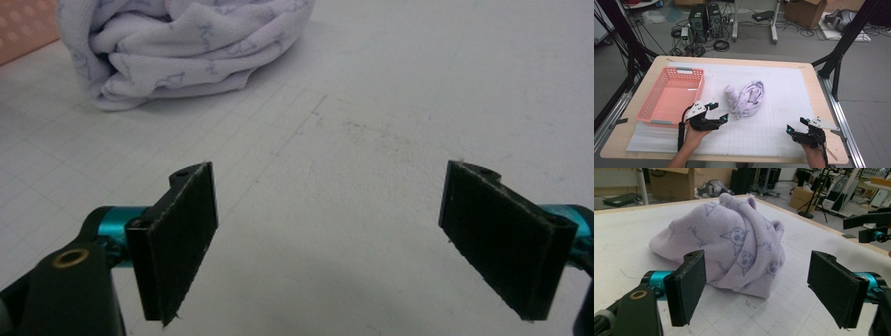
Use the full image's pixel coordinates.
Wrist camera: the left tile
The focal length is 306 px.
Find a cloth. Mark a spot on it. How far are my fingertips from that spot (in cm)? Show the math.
Where the fingertips would meet: at (320, 185), depth: about 11.2 cm
Cloth: at (175, 49), depth: about 23.2 cm
Ahead = object depth - fingertip depth = 23.2 - 11.2 = 12.0 cm
Right of the fingertips: about -10.1 cm
Down from the fingertips: about -9.7 cm
Distance = sqrt(ahead^2 + right^2 + down^2) = sqrt(12.0^2 + (-10.1)^2 + (-9.7)^2) = 18.4 cm
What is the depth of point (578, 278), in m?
0.136
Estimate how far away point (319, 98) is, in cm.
24.5
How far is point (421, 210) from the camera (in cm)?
16.7
